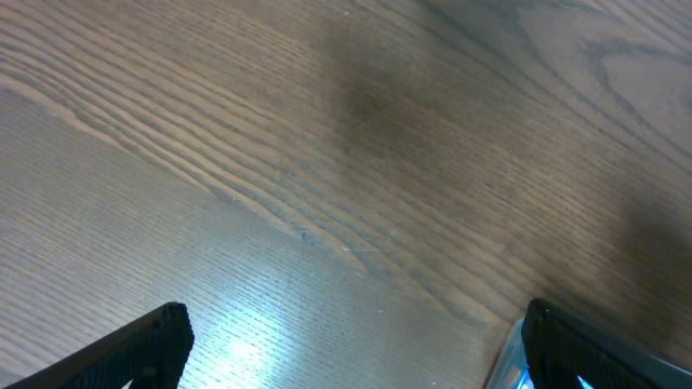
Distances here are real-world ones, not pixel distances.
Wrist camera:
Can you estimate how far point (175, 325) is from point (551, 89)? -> 32.3 cm
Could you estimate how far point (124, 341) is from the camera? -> 7.3 cm
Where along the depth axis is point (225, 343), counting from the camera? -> 27.8 cm
